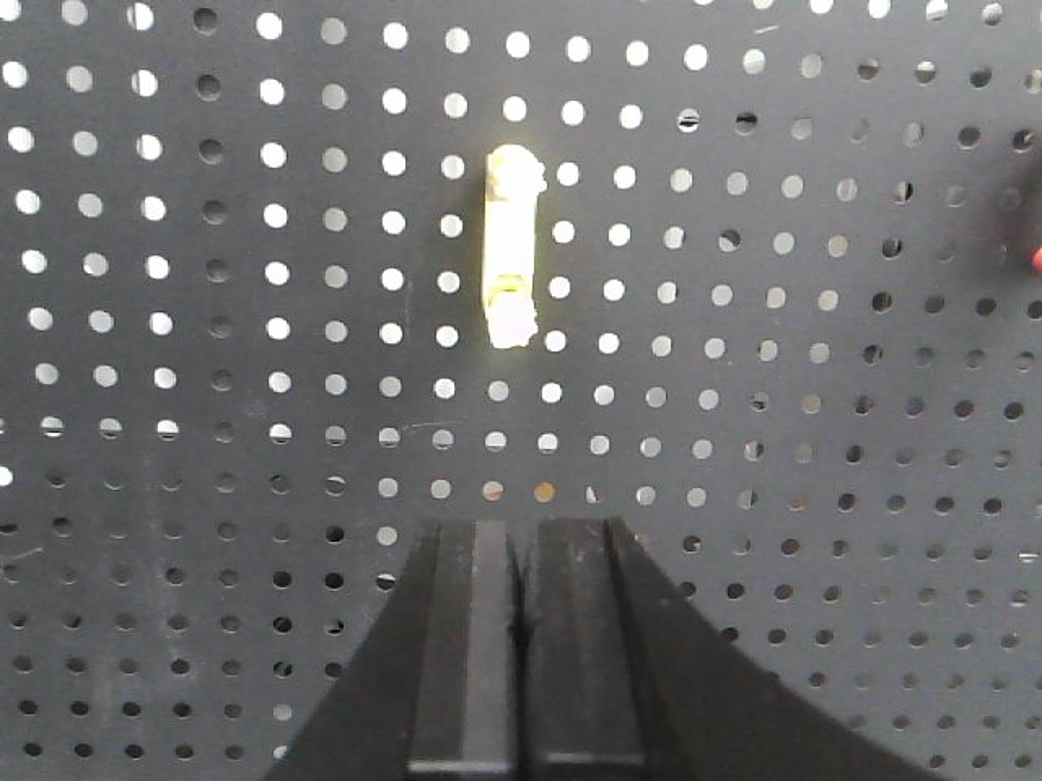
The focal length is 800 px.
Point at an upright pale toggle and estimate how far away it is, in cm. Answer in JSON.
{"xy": [508, 244], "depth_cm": 21.7}
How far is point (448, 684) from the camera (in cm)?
7.8
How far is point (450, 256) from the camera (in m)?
0.230
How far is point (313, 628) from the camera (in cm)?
25.9
